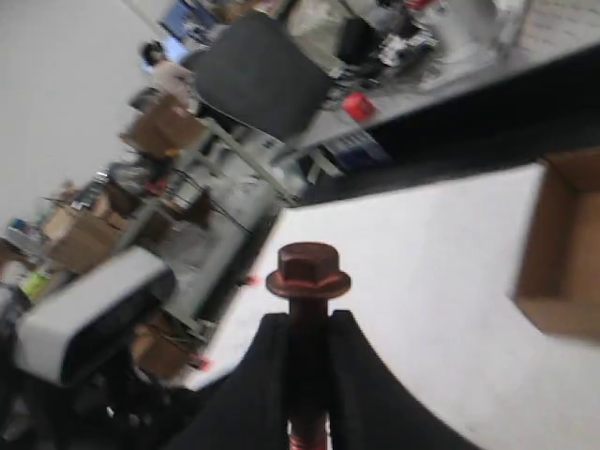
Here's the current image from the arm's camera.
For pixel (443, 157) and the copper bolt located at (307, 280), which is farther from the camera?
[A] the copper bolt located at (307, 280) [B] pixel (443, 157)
[B]

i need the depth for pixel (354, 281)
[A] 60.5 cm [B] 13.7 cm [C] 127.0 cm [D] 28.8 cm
[A]

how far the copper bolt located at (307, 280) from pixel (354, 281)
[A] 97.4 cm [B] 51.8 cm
[B]

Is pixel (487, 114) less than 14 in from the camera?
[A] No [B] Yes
[A]

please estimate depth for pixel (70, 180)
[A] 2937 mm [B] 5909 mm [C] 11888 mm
[A]

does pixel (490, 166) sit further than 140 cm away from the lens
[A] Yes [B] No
[B]

